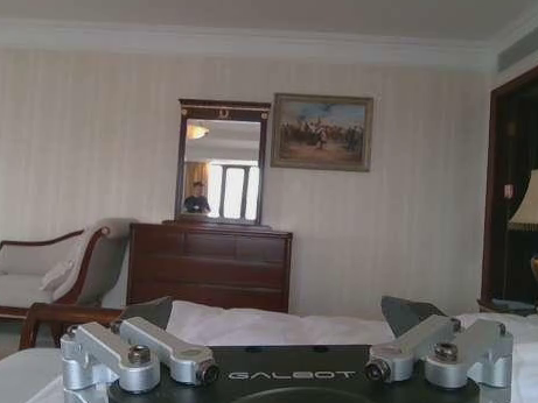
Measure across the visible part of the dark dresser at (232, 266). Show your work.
Actual size ~ 111.5 cm
Edge pixels: (130, 261), (289, 269)
Apparent size = sqrt((289 - 130)**2 + (269 - 261)**2) = 159 px
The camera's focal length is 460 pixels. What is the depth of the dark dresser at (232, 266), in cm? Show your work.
Distance from the camera = focal length * actual size / apparent size = 460 * 111.5 / 159 = 322.6 cm
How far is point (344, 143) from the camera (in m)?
3.67
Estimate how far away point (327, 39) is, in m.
3.71
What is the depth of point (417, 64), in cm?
368.9
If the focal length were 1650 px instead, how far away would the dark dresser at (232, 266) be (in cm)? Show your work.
Distance from the camera = focal length * actual size / apparent size = 1650 * 111.5 / 159 = 1157.1 cm
